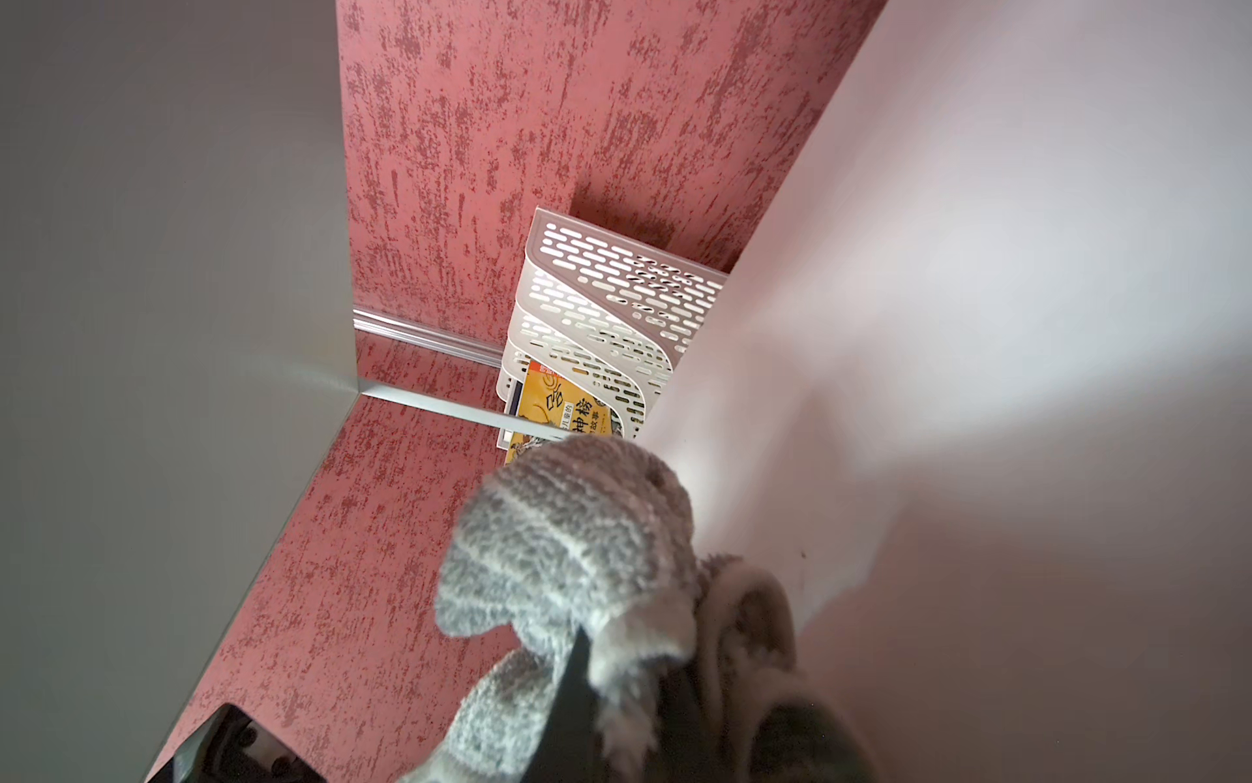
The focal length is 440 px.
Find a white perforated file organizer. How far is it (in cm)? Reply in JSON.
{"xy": [615, 303], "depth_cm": 49.4}
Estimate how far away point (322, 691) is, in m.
0.672
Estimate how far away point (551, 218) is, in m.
0.518
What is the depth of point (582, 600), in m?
0.075
